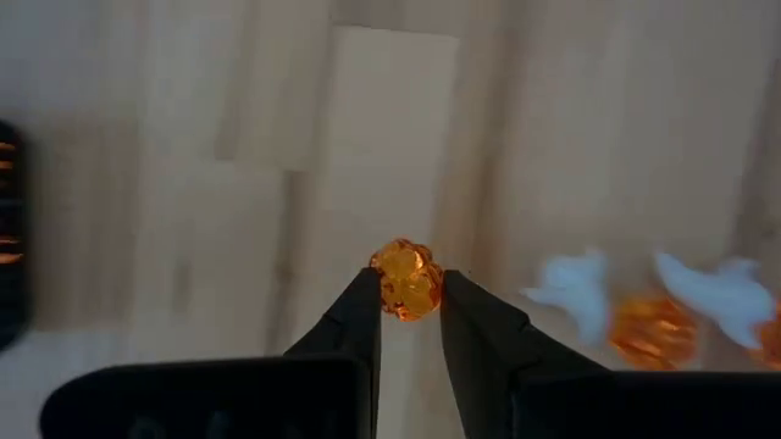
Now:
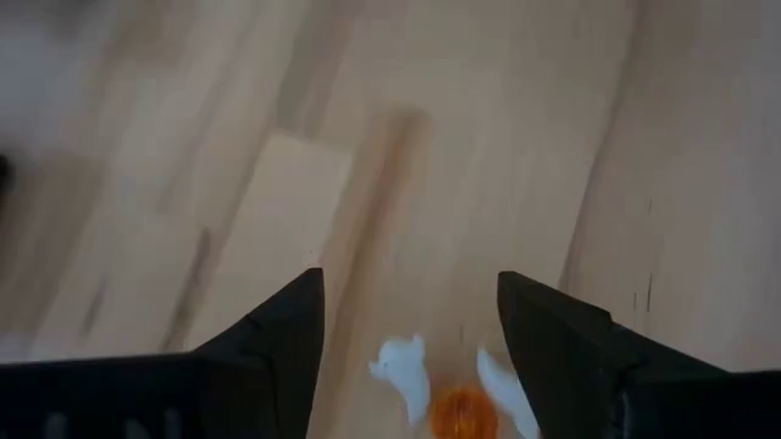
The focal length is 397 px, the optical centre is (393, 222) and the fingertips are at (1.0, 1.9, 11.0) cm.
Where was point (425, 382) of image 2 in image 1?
[603, 300]
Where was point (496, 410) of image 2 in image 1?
[693, 317]
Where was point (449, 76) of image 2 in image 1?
out of view
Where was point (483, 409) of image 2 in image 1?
[675, 319]
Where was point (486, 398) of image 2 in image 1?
[677, 306]
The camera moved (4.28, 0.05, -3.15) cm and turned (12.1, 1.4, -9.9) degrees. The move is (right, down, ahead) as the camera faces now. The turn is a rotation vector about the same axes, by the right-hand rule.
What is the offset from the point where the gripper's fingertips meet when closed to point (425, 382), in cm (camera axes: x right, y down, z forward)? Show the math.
In image 1: (603, 300)
Lens distortion: small
Corrected for the turn = (603, 300) rotated by (-12.1, -1.4, 9.9) degrees = (581, 428)
Disparity in x = 581 - 425 = 156 px
Pixels from centre = 581 - 393 = 188 px
Depth = (focal length * move right - pixels from centre * move ahead) / disparity = (397 * 4.28 - 188 * (-3.15)) / 156 = (1699.16 - (-592.2)) / 156 = 2291.36 / 156 = 14.7 cm
Right of the camera = (x - centre x) * depth / focal length = (425 - 393) * 14.7 / 397 = 1.2 cm
Down from the camera = (y - centre y) * depth / focal length = (382 - 222) * 14.7 / 397 = 5.9 cm
Offset = (right, down, depth) - fingertips = (1.2, 5.9, 14.7) - (1.0, 1.9, 11.0) = (0.2, 4.0, 3.7) cm
Would the fingertips close on that exact spot? no
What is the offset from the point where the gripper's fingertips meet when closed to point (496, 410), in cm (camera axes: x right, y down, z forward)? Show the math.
In image 1: (693, 317)
Lens distortion: small
Corrected for the turn = (693, 317) rotated by (-12.1, -1.4, 9.9) degrees = (675, 464)
Disparity in x = 675 - 496 = 179 px
Pixels from centre = 675 - 393 = 282 px
Depth = (focal length * move right - pixels from centre * move ahead) / disparity = (397 * 4.28 - 282 * (-3.15)) / 179 = (1699.16 - (-888.3)) / 179 = 2587.46 / 179 = 14.5 cm
Right of the camera = (x - centre x) * depth / focal length = (496 - 393) * 14.5 / 397 = 3.8 cm
Down from the camera = (y - centre y) * depth / focal length = (410 - 222) * 14.5 / 397 = 6.9 cm
Offset = (right, down, depth) - fingertips = (3.8, 6.9, 14.5) - (1.0, 1.9, 11.0) = (2.8, 5.0, 3.5) cm
Would the fingertips close on that exact spot? no
